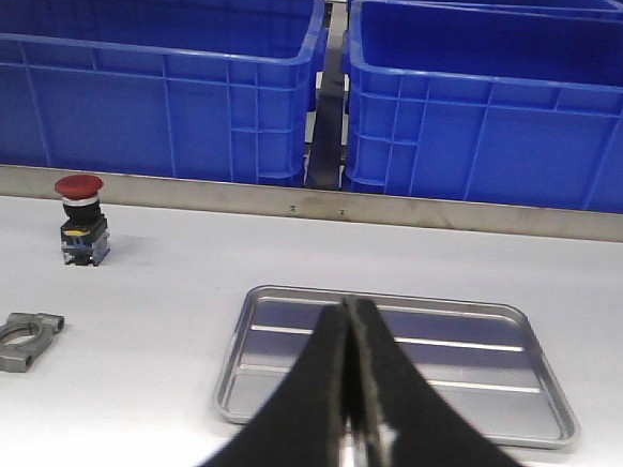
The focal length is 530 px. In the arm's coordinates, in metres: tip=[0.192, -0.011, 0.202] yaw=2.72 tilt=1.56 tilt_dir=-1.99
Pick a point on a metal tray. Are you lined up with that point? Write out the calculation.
Metal tray: pixel (466, 363)
Where the gripper would land if lowered vertically: below the image
Offset right in the image ≈ 0.106 m
Offset up in the image ≈ 0.231 m
Image right, in the arm's axes = (cos(yaw), sin(yaw)) = (cos(2.72), sin(2.72)) = (-0.912, 0.409)
Image up, in the arm's axes = (-sin(yaw), cos(yaw)) = (-0.409, -0.912)
Move = offset right * image right + offset up * image up = 0.106 * (-0.912, 0.409) + 0.231 * (-0.409, -0.912) = (-0.191, -0.167) m
New position = tip + move = (0.192, -0.011) + (-0.191, -0.167) = (0.001, -0.178) m
Length of the move = sqrt((-0.191)^2 + (-0.167)^2) = 0.254 m
Lined up (within 0.02 m)? 0.254 >= 0.02, so no
